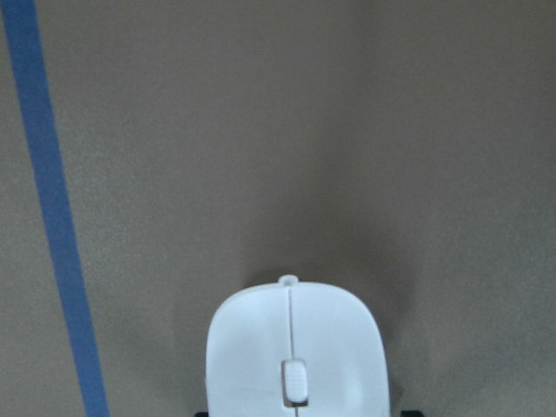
<question>What is the true 3D distance from pixel (321, 266) to pixel (110, 297)? No need to be exact.</question>
<answer>~7 centimetres</answer>
<question>Tell me whether pixel (201, 41) is closer to the camera than pixel (191, 243). Reply YES or NO.</question>
<answer>YES</answer>
<question>How far away from the viewer does pixel (465, 387) sit? No need to be exact.</question>
<answer>~14 centimetres</answer>
<question>Find the depth of pixel (141, 142). No need to be exact.</question>
<answer>~12 centimetres</answer>
<question>what depth is pixel (462, 219) at
No need to be exact.</question>
<answer>~12 centimetres</answer>
<question>Tell me the distance from the viewpoint to pixel (110, 297). No need to be exact.</question>
<answer>~14 centimetres</answer>
